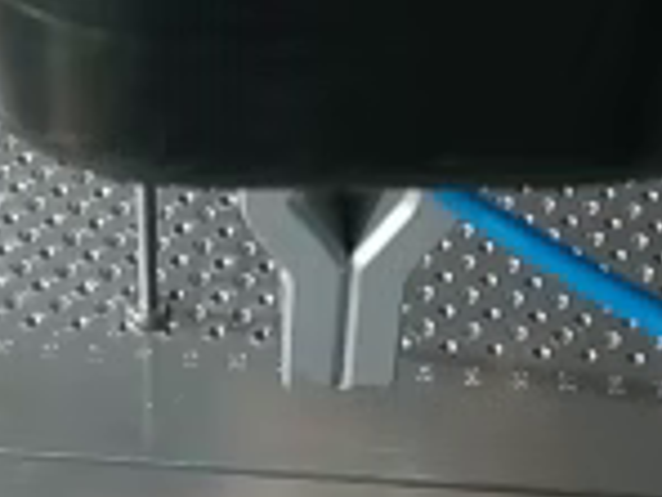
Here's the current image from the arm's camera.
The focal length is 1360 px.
1. Say how far the surface at <543, 226> is from the surface at <565, 400>.
I'd say 0.102 m.
2. Say how far the surface at <565, 418> is from the surface at <154, 257>.
I'd say 0.184 m.
3. Say how far the surface at <15, 364> is from the surface at <288, 485>.
I'd say 0.128 m.
4. Is it more than 0.9 m from the camera to the surface at <565, 400>?
No
5. Which one is farther, camera-wise: the surface at <543, 226> or the surface at <288, 485>?
It's the surface at <543, 226>.
6. distance from camera to the surface at <565, 418>?
0.567 m from the camera.
7. Compute the depth of the surface at <123, 427> in camera coordinates.
The camera is 0.549 m from the surface at <123, 427>.
8. From the camera, how far is the surface at <15, 364>?
The camera is 0.566 m from the surface at <15, 364>.
